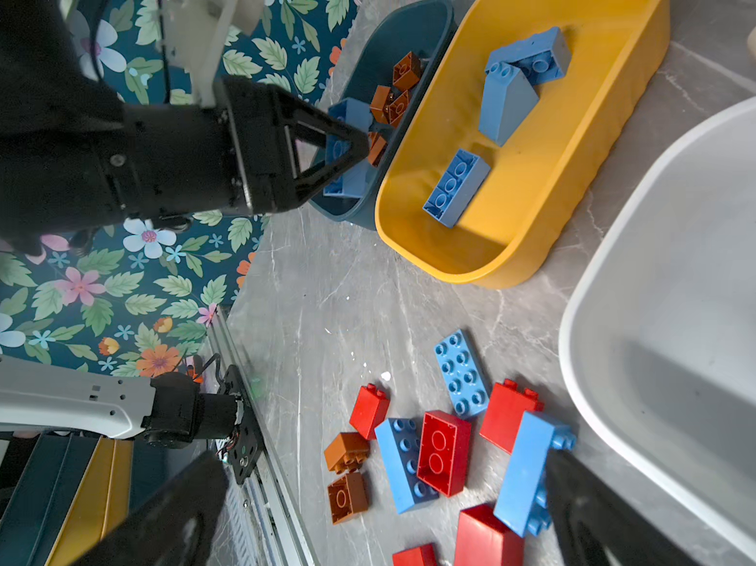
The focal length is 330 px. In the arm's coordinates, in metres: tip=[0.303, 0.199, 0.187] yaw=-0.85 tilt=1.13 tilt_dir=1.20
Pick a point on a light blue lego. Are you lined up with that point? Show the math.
Light blue lego: at (520, 511)
Going straight down, the gripper lands at: (568, 467)
Gap right in the picture: about -0.023 m
Gap up in the picture: about -0.022 m
Picture right, in the arm's axes = (cos(yaw), sin(yaw)) = (cos(-0.85), sin(-0.85)) = (0.660, -0.751)
Picture up, in the arm's axes = (-sin(yaw), cos(yaw)) = (0.751, 0.660)
Move = gap right * picture right + gap up * picture up = -0.023 * (0.660, -0.751) + (-0.022) * (0.751, 0.660) = (-0.032, 0.003) m
New position = tip + move = (0.303, 0.199) + (-0.032, 0.003) = (0.271, 0.202) m
Distance to move = sqrt((-0.032)^2 + 0.003^2) = 0.032 m
Lined up (within 0.02 m)? 0.032 >= 0.02, so no
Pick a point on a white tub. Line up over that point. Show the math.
White tub: at (694, 325)
Going straight down, the gripper lands at: (568, 467)
Gap right in the picture: about 0.082 m
Gap up in the picture: about 0.066 m
Picture right, in the arm's axes = (cos(yaw), sin(yaw)) = (cos(-0.85), sin(-0.85)) = (0.660, -0.751)
Picture up, in the arm's axes = (-sin(yaw), cos(yaw)) = (0.751, 0.660)
Move = gap right * picture right + gap up * picture up = 0.082 * (0.660, -0.751) + 0.066 * (0.751, 0.660) = (0.104, -0.018) m
New position = tip + move = (0.303, 0.199) + (0.104, -0.018) = (0.407, 0.181) m
Distance to move = sqrt(0.104^2 + (-0.018)^2) = 0.106 m
Lined up to begin with (within 0.02 m)? 0.106 >= 0.02, so no
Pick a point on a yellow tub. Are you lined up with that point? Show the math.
Yellow tub: at (503, 264)
Going straight down, the gripper lands at: (568, 467)
Gap right in the picture: about 0.008 m (measured in the arm's xy plane; from this camera angle, the point appears left of the landing spot)
Gap up in the picture: about 0.106 m
Picture right, in the arm's axes = (cos(yaw), sin(yaw)) = (cos(-0.85), sin(-0.85)) = (0.660, -0.751)
Picture up, in the arm's axes = (-sin(yaw), cos(yaw)) = (0.751, 0.660)
Move = gap right * picture right + gap up * picture up = 0.008 * (0.660, -0.751) + 0.106 * (0.751, 0.660) = (0.085, 0.064) m
New position = tip + move = (0.303, 0.199) + (0.085, 0.064) = (0.388, 0.263) m
Distance to move = sqrt(0.085^2 + 0.064^2) = 0.106 m
Lined up (within 0.02 m)? 0.106 >= 0.02, so no
